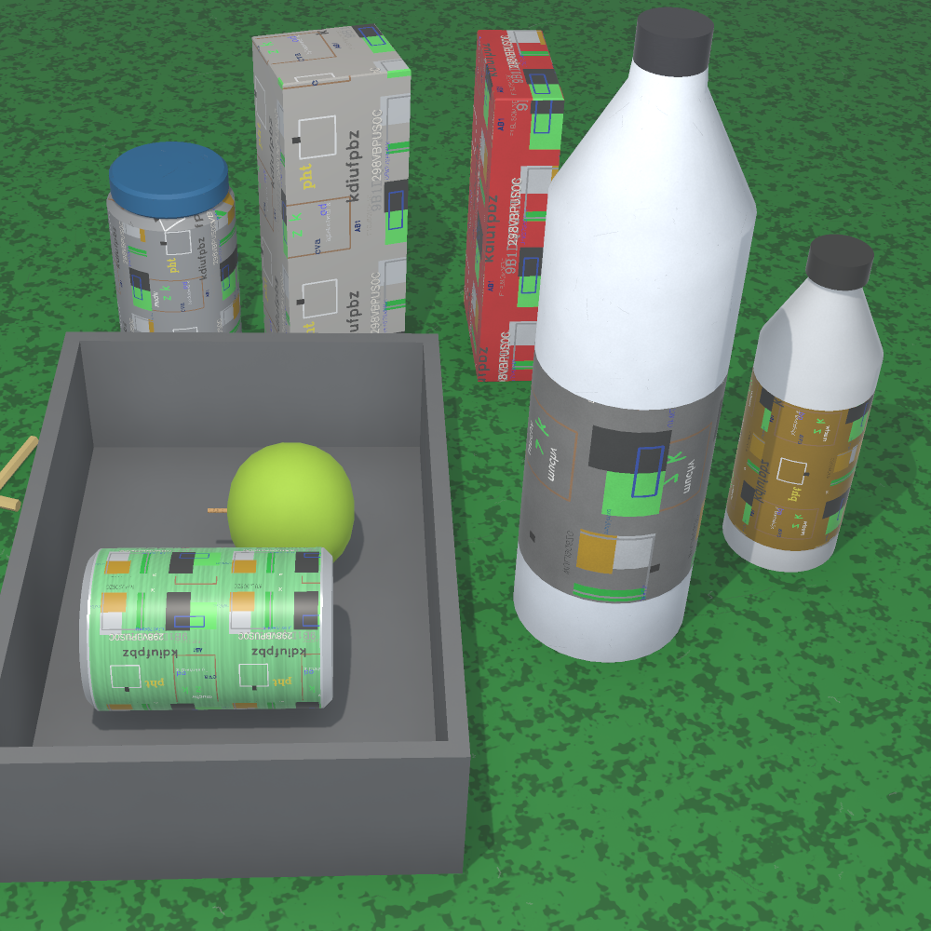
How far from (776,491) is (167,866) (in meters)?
0.353

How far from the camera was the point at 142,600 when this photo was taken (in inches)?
27.22

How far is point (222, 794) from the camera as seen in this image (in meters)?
0.634

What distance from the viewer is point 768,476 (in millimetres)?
802

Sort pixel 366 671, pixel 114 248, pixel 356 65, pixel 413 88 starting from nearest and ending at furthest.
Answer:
1. pixel 366 671
2. pixel 356 65
3. pixel 114 248
4. pixel 413 88

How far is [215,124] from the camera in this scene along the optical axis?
120.4 centimetres

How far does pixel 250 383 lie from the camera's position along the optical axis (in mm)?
864

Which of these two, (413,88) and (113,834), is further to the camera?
(413,88)

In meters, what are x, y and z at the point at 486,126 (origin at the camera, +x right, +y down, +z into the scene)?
(0.012, -0.189, 0.879)

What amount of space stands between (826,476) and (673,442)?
0.135 m

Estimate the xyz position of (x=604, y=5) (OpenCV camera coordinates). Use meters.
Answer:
(0.125, -0.413, 1.417)

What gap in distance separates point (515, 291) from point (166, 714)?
33.0 centimetres

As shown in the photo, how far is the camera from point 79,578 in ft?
2.632

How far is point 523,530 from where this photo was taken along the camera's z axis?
767mm

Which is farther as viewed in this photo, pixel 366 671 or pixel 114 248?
pixel 114 248

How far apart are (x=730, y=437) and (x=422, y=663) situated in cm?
26.2

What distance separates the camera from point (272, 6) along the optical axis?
138.3cm

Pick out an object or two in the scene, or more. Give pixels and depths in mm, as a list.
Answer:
- bottle (631, 355): 662 mm
- box (509, 197): 878 mm
